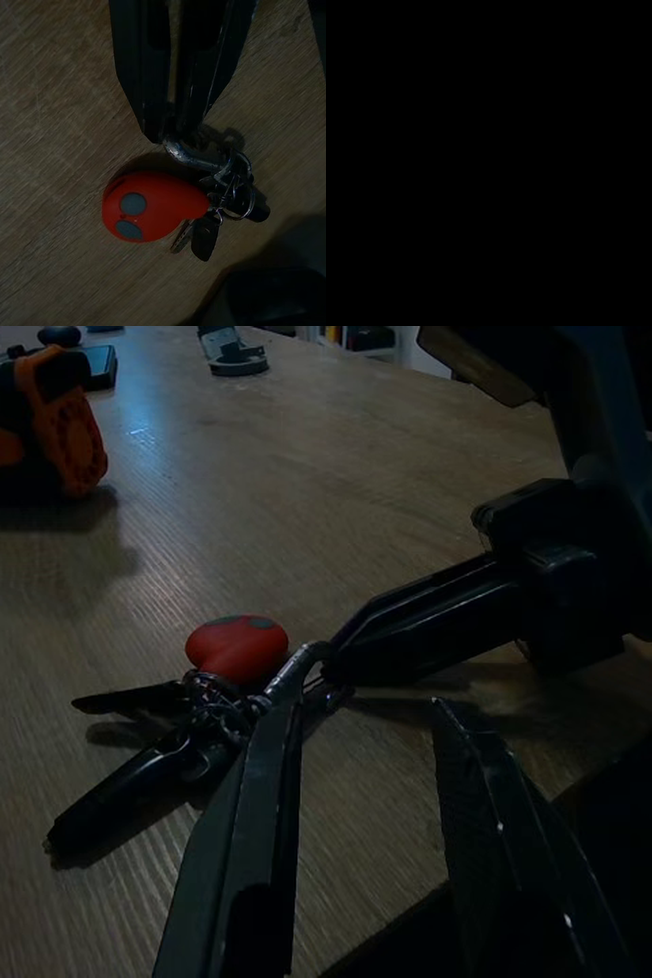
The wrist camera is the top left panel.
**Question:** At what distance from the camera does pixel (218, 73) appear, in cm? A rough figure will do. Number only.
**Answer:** 7

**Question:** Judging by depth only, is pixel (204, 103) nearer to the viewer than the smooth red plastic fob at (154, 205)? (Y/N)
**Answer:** Y

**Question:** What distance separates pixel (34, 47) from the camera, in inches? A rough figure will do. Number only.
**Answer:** 3

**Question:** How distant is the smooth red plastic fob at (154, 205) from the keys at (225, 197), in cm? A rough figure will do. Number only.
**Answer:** 4

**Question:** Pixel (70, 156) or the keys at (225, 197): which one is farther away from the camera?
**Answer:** keys at (225, 197)

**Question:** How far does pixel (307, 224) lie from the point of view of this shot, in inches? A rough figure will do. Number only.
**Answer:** 9

